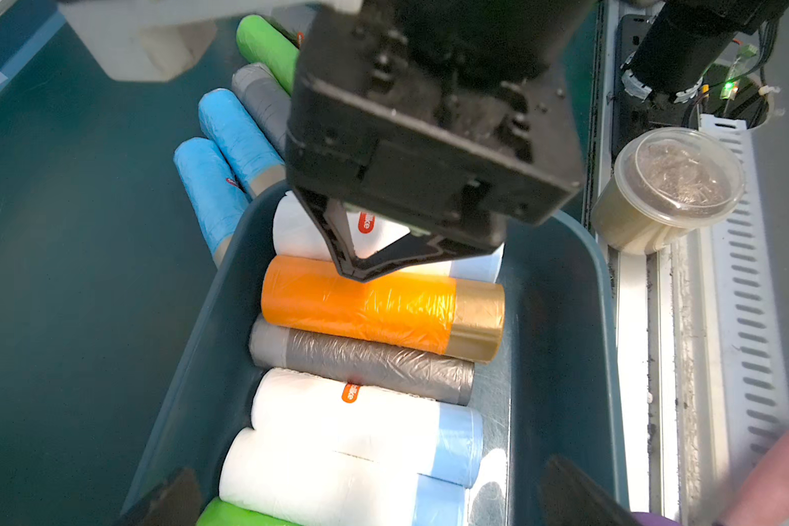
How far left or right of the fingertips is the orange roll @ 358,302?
0.3 centimeters to the left

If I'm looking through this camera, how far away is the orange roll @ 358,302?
20.6 centimeters

